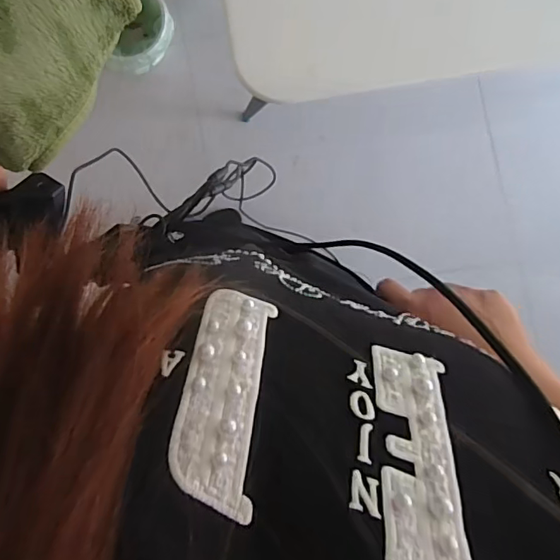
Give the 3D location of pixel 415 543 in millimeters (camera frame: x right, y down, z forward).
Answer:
(41, 82, 201)

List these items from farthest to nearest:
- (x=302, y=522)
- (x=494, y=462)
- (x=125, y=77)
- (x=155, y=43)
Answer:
(x=125, y=77) → (x=155, y=43) → (x=494, y=462) → (x=302, y=522)

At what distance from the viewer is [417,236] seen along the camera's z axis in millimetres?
1595

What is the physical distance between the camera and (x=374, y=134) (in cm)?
153.0

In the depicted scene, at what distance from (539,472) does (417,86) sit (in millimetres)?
1431

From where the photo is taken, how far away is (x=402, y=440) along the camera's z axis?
0.226 meters

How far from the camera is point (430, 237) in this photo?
159.9 centimetres

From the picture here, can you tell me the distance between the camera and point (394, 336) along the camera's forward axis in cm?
27.7

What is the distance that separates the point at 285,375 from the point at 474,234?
1481 mm

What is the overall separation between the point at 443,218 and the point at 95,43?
142.9 cm

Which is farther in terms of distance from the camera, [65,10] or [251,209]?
[251,209]

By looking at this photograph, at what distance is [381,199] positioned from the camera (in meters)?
1.577

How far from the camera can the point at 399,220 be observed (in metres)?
1.588

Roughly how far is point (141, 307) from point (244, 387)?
53 millimetres

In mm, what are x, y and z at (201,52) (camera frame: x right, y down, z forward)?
(-225, -675, 1375)

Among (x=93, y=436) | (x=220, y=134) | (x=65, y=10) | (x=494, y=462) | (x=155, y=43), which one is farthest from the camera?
(x=220, y=134)

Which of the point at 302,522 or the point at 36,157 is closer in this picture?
the point at 302,522

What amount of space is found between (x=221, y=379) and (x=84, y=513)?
0.242ft

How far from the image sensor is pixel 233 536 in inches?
7.27

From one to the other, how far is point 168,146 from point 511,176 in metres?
1.012

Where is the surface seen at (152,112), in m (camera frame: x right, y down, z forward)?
(-0.378, -0.500, 1.401)

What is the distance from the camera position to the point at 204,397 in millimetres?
212

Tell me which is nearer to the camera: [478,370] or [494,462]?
[494,462]
